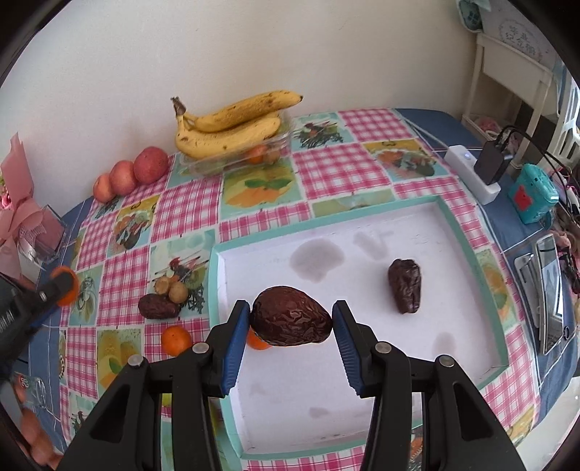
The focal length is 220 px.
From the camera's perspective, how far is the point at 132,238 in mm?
314

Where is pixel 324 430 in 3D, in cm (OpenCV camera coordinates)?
(3.4, 17.5, 16.0)

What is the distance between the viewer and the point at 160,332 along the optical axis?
0.234 metres

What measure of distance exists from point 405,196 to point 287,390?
27.7cm

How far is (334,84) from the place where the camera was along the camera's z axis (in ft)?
1.187

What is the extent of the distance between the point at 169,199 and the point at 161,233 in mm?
74

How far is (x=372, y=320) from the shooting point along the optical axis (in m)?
0.206

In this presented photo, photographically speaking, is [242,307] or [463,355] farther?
[463,355]

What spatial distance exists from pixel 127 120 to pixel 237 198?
352 mm

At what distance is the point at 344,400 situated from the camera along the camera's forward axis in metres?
0.172

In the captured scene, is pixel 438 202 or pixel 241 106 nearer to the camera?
pixel 438 202

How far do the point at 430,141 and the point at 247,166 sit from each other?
355mm

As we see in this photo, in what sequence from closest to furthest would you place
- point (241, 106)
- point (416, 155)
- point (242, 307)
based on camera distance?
point (242, 307) < point (241, 106) < point (416, 155)

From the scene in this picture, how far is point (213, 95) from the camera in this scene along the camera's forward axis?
1.134ft

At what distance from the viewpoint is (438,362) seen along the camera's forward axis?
0.061m

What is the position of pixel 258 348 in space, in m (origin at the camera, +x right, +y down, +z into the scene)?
(-0.028, 0.092, 0.192)

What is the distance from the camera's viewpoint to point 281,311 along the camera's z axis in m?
0.109
